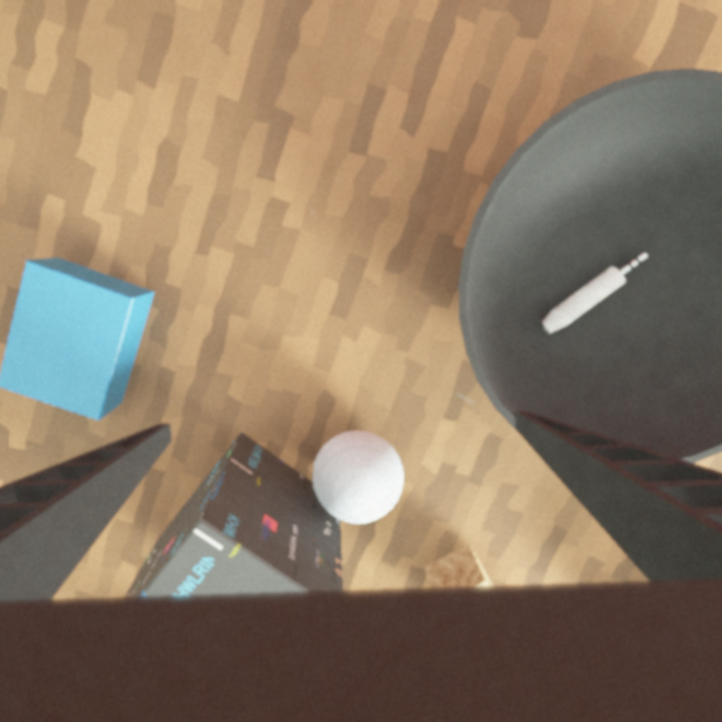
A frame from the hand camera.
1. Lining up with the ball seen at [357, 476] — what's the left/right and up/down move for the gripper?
7 mm to the right, 34 mm down.
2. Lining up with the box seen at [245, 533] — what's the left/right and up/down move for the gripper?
33 mm to the left, 41 mm down.
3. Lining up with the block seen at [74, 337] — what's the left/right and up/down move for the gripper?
108 mm to the left, 22 mm up.
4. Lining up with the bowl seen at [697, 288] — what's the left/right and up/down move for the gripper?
153 mm to the right, 41 mm up.
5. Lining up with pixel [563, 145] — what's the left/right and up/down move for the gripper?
83 mm to the right, 95 mm up.
